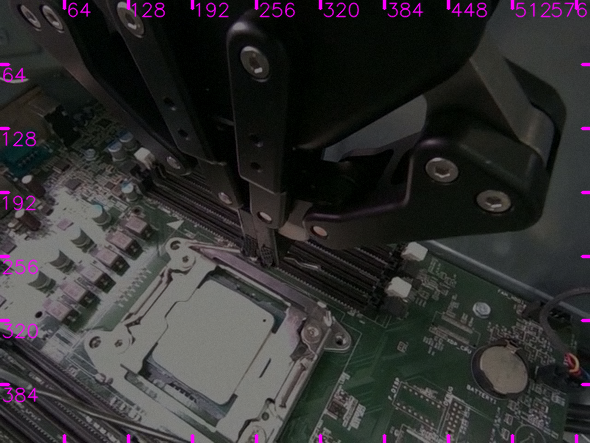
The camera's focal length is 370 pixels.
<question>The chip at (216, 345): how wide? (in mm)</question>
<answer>43 millimetres</answer>
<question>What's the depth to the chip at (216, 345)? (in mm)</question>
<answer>154 millimetres</answer>
